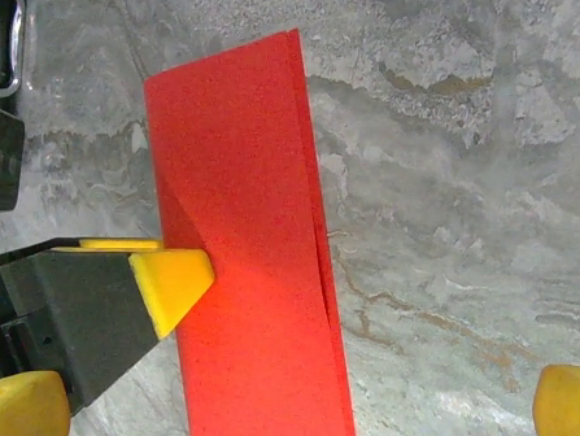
The camera is separated from the point at 462,334 by 154 millimeters.
Along the camera's viewing axis, the point at 56,213 is 452 millimeters out.
The direct distance between the point at 122,91 and the point at 240,84 works out to 136 millimeters.
